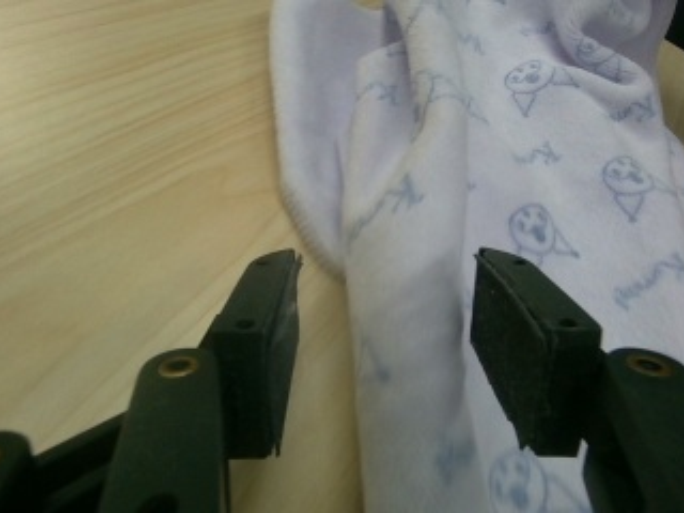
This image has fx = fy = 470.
the garment at (576,193) depth value:
19 cm
farther target (the spot at (180,60), the spot at (424,426)):
the spot at (180,60)
distance from camera to the spot at (558,187):
19 cm
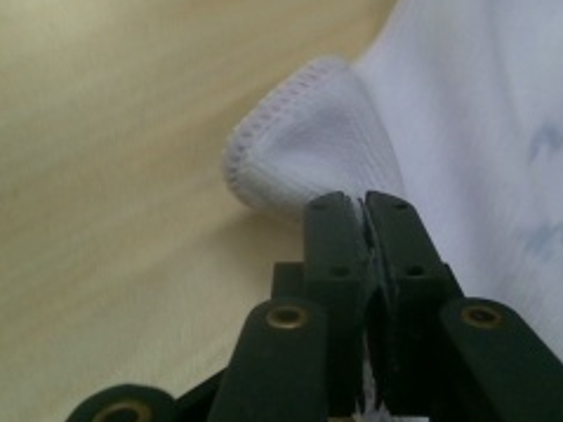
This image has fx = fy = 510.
the spot at (444,156) depth value:
16 cm
farther target (the spot at (194,149), the stitched hem at (302,142)):
the spot at (194,149)
distance from camera to the spot at (29,78):
15 cm
